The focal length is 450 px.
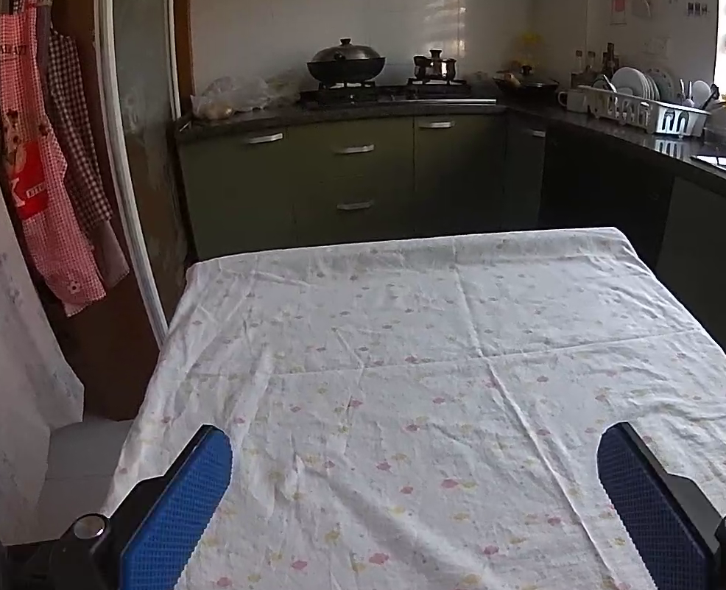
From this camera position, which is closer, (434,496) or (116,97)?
(434,496)

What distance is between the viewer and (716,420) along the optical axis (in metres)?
0.296

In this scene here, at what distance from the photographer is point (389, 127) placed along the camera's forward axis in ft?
5.196

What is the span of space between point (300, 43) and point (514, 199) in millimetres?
1165

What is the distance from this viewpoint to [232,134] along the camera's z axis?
1481mm

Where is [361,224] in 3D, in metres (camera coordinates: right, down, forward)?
(-0.009, -0.273, 1.740)

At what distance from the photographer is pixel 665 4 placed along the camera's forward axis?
1.192 m

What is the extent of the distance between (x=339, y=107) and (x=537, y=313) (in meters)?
1.309

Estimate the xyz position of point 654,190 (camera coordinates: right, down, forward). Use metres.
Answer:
(0.744, -0.279, 0.975)

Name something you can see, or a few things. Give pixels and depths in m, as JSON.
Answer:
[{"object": "table", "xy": [413, 396], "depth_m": 0.370}]

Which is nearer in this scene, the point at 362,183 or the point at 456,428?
the point at 456,428

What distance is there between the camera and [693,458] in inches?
10.61

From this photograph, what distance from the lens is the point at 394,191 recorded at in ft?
5.579

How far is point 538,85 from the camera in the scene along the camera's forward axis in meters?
1.675

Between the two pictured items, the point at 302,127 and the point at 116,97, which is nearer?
the point at 116,97

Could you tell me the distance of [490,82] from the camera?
6.275 feet

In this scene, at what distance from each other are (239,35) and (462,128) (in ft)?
3.526

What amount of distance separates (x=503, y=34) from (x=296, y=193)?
134.6cm
